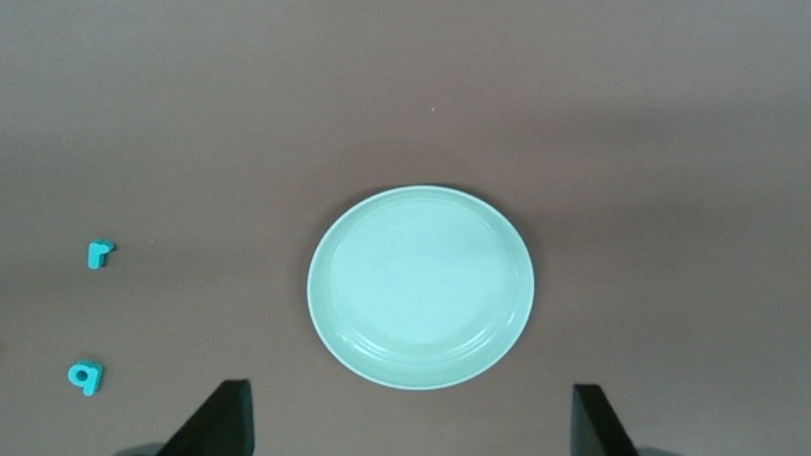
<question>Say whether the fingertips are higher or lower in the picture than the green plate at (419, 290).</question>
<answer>The fingertips are lower in the picture.</answer>
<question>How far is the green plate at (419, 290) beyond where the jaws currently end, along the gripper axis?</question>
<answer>Close to 13.1 inches.</answer>
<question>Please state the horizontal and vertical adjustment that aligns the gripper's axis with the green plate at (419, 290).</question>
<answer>Shift 0.7 inches to the left and 2.5 inches down.</answer>
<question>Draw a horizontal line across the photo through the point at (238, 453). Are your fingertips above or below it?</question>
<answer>In the photo, the fingertips are above the point at (238, 453).</answer>
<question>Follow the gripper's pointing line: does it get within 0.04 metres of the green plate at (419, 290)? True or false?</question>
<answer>False.</answer>
